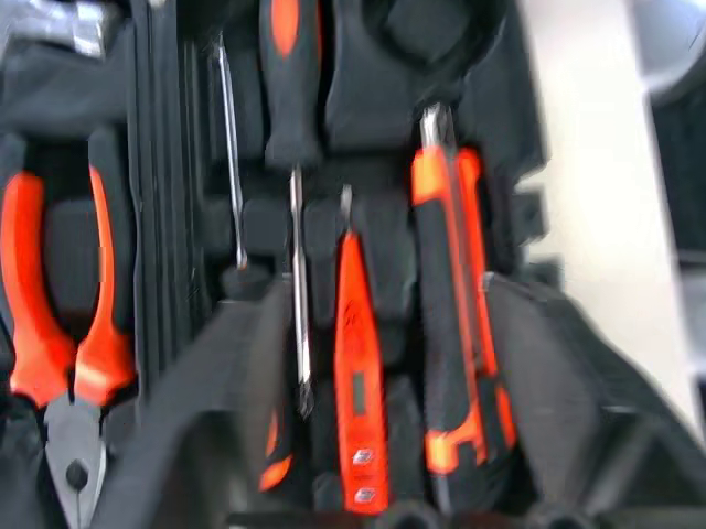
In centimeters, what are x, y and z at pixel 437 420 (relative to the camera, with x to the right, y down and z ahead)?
(3.1, 5.6, 16.1)

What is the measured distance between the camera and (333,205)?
0.167 metres

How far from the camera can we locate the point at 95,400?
6.13 inches

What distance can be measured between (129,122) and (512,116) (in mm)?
147

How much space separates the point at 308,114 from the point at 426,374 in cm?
10.9

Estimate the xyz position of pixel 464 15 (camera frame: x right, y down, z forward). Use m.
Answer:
(0.046, -0.103, 0.177)

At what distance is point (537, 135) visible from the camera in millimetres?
169

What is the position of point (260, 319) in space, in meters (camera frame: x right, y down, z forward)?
(-0.016, 0.009, 0.078)

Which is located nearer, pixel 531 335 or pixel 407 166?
pixel 531 335

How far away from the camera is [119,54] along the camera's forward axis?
0.163 m

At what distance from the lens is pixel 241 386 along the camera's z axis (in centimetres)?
7.1

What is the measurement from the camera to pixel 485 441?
16.8 cm

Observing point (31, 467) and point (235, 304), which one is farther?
point (31, 467)

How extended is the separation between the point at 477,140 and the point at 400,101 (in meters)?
0.034

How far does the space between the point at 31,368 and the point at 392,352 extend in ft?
0.426

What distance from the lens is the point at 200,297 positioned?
0.161 metres

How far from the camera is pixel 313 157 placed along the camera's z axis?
0.166m

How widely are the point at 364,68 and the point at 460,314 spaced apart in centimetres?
10.2

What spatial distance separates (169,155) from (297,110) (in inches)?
1.97

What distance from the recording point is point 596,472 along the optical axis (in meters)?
0.069
